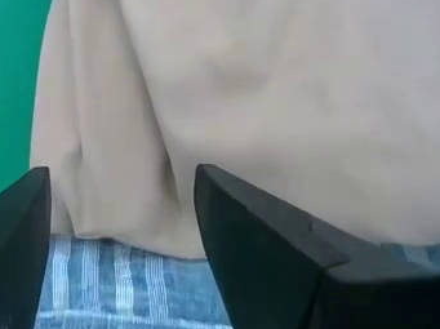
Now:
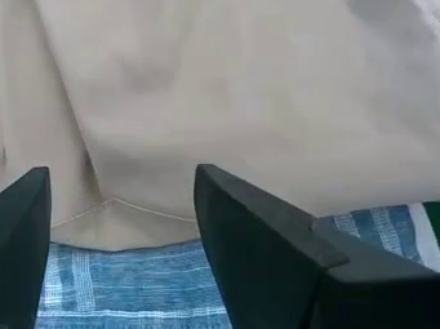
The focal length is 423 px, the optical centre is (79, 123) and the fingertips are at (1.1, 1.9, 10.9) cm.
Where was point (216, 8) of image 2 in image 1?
[316, 7]
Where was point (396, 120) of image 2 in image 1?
out of view
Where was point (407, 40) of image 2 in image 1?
out of view
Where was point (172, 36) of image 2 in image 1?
[264, 35]
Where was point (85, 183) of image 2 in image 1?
[164, 187]
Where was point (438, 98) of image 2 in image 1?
out of view
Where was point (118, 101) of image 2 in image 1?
[202, 101]
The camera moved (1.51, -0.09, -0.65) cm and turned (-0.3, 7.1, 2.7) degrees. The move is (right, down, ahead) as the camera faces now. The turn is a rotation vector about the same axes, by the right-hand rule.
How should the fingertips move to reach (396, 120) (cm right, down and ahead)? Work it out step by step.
Match in image 1: out of view, so can't triangulate
Estimated depth ≈ 17.6 cm
Right of the camera ≈ 13.4 cm
Down from the camera ≈ -0.1 cm
From the fingertips = (right, down, depth) - fingertips = (13.4, -0.1, 17.6) - (1.1, 1.9, 10.9) = (12.3, -2.0, 6.7) cm
Between the fingers? no
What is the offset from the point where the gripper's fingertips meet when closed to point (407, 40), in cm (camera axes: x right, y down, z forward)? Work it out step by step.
Match in image 1: out of view, so can't triangulate
Estimated depth ≈ 18.0 cm
Right of the camera ≈ 14.1 cm
Down from the camera ≈ -3.6 cm
From the fingertips = (right, down, depth) - fingertips = (14.1, -3.6, 18.0) - (1.1, 1.9, 10.9) = (13.0, -5.5, 7.1) cm
Between the fingers? no
